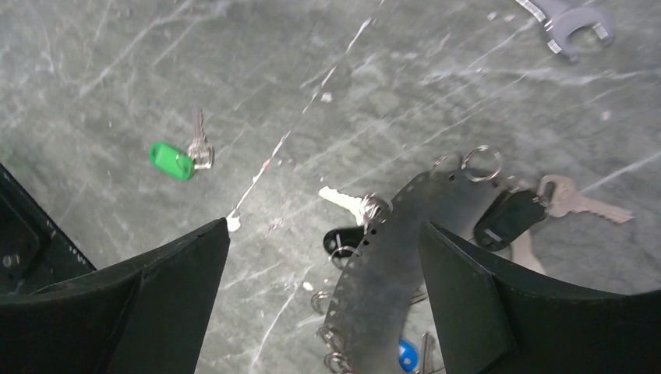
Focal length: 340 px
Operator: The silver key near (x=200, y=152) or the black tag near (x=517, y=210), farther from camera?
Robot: The silver key
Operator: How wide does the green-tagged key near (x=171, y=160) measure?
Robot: 2.2 cm
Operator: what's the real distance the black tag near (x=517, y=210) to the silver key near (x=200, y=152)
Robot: 23.9 cm
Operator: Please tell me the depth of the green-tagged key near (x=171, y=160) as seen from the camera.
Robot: 28.5 cm
